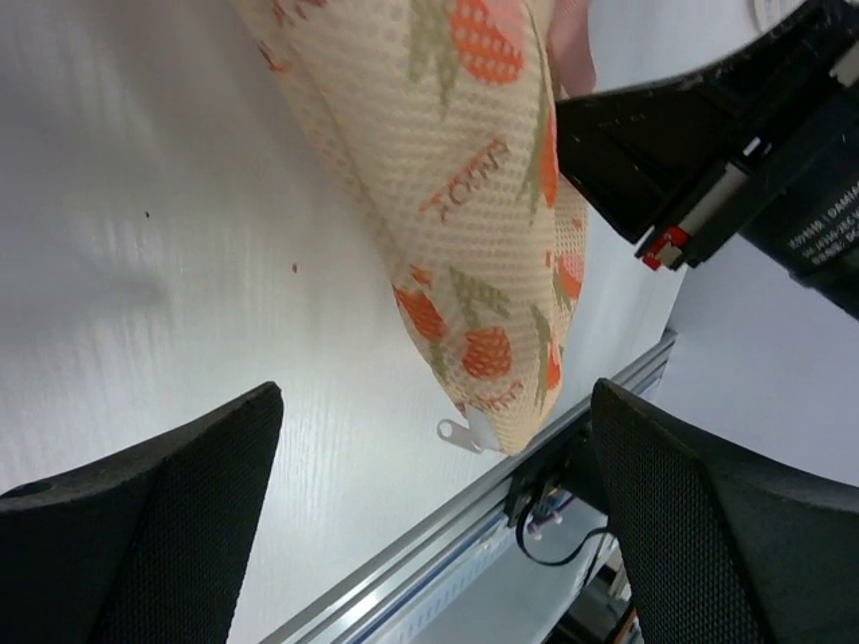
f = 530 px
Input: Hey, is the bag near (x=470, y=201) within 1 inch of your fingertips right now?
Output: Nope
